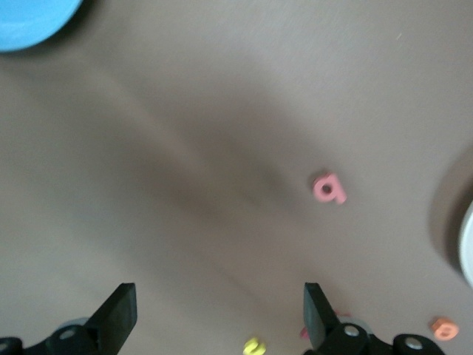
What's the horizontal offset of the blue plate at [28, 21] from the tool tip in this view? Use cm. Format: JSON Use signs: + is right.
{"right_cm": -15.9}
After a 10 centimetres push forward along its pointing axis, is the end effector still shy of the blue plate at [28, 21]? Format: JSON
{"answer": false}
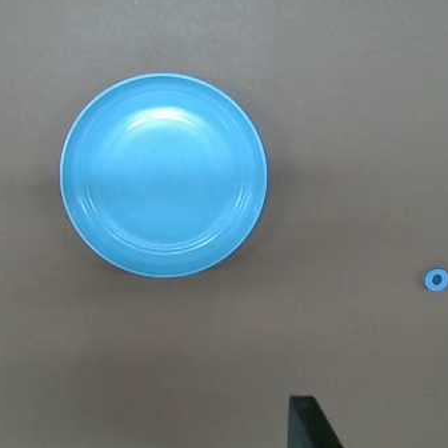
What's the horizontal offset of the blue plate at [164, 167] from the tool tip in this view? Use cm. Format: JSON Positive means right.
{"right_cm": 0.4}
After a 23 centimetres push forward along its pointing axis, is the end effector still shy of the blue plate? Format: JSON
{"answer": true}
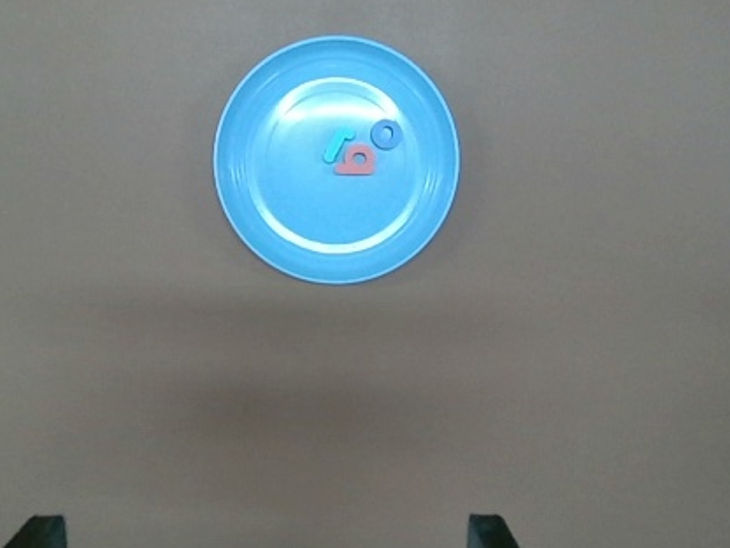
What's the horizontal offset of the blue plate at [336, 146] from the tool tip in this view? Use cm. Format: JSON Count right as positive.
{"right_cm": 2.9}
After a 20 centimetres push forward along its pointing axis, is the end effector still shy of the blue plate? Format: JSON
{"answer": true}
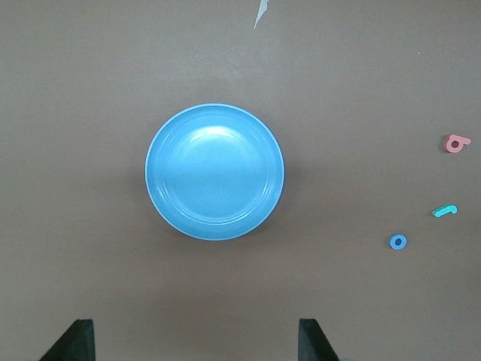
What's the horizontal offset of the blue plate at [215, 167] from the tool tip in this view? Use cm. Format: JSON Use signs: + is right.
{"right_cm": 0.4}
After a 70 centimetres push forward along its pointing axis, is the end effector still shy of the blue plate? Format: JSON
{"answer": false}
